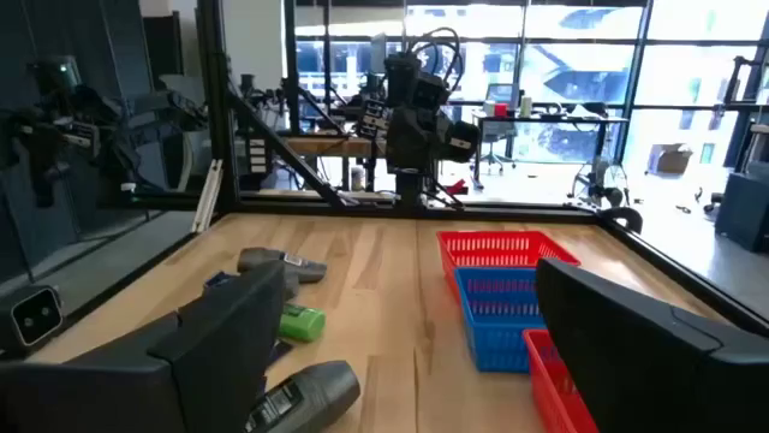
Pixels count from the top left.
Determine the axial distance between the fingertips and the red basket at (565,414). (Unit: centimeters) About 8.7 centimeters.
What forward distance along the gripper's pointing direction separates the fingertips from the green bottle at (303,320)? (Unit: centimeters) About 23.9 centimeters.
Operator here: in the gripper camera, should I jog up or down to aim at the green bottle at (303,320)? Down.
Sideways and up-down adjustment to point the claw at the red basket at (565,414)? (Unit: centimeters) 10.2 centimeters to the right and 14.4 centimeters down.
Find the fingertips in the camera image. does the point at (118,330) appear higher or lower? Lower.
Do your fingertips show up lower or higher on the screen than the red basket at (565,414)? Higher.
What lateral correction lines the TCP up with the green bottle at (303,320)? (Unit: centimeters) 9.4 centimeters to the left.
